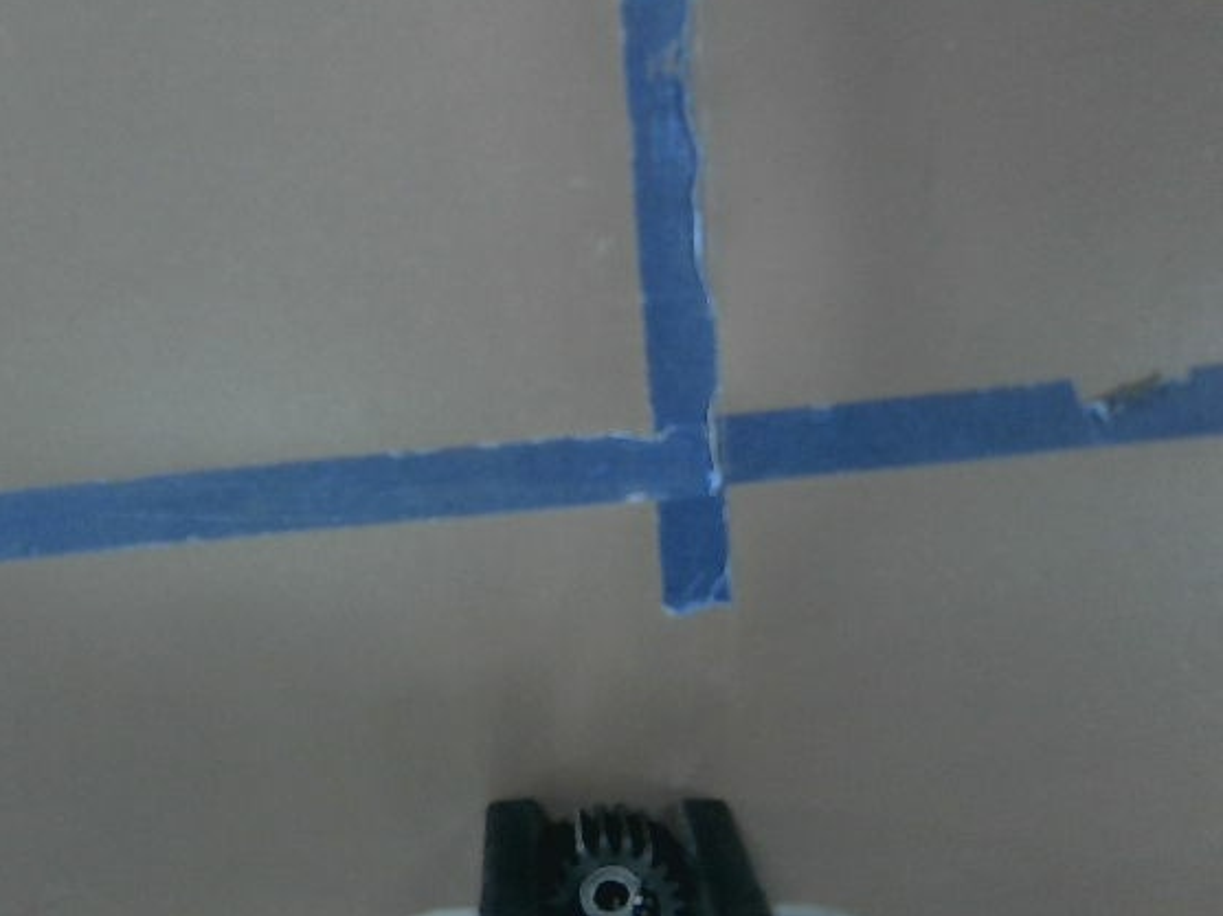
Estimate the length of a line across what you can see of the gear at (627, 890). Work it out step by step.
Physical size ≈ 1.8 cm
Endpoints: (550, 890), (681, 890)
Size in pixels = 681 - 550 = 131 px
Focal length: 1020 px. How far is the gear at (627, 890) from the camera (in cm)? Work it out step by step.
Depth = focal length × physical size / size in pixels = 1020 × 1.8 / 131 = 14.0 cm
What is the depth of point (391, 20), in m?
0.133
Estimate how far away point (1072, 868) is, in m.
0.156
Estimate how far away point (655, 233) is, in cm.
13.8
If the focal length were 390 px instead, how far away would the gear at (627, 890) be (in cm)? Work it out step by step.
Depth = focal length × physical size / size in pixels = 390 × 1.8 / 131 = 5.4 cm
